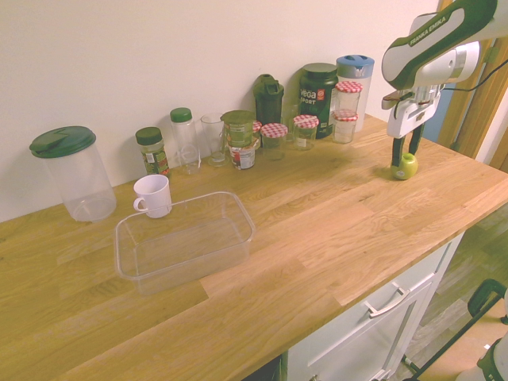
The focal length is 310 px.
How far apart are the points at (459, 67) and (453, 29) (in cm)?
14.9
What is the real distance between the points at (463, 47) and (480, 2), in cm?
17.1
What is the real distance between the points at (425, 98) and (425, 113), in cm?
8.2
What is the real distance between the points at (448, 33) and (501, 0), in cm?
7.3
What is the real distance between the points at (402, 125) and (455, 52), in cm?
17.7
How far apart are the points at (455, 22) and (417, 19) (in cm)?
22.2
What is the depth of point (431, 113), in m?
0.809
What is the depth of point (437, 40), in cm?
50.4
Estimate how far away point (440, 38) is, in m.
0.498
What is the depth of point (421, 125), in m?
0.818
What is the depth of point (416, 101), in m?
0.728
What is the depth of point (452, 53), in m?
0.582
